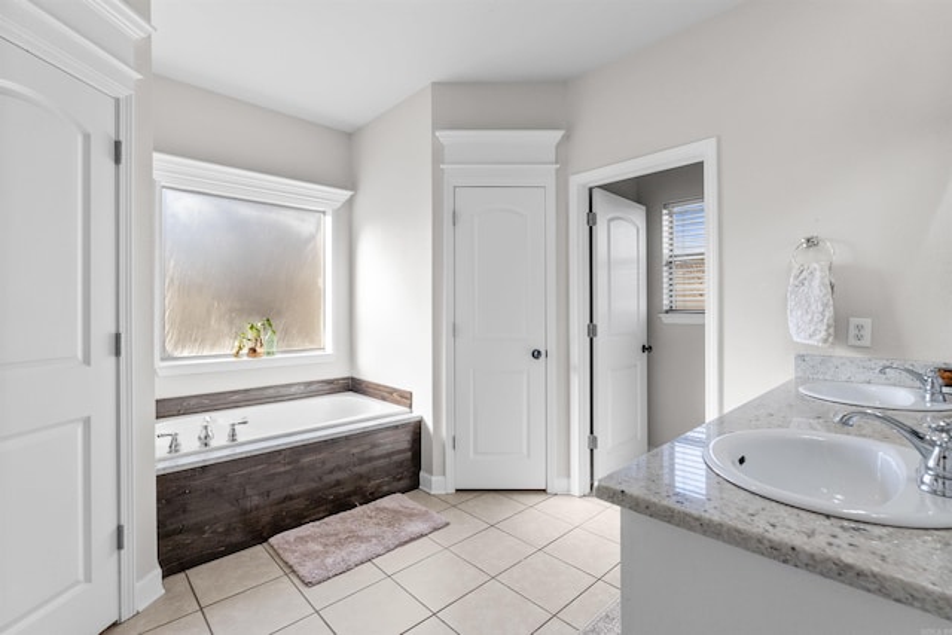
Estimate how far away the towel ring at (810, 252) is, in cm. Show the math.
Edges: (792, 251), (835, 251)
Actual span ≈ 17.8 cm
Apparent span = 835 - 792 = 43 px
Focal length ≈ 440 px
Distance = focal length · actual span / apparent span = 440 · 17.8 / 43 = 182.1 cm
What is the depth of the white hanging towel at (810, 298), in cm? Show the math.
Edges: (812, 262), (812, 345)
Actual span ≈ 33.7 cm
Apparent span = 345 - 262 = 83 px
Distance = focal length · actual span / apparent span = 440 · 33.7 / 83 = 178.7 cm
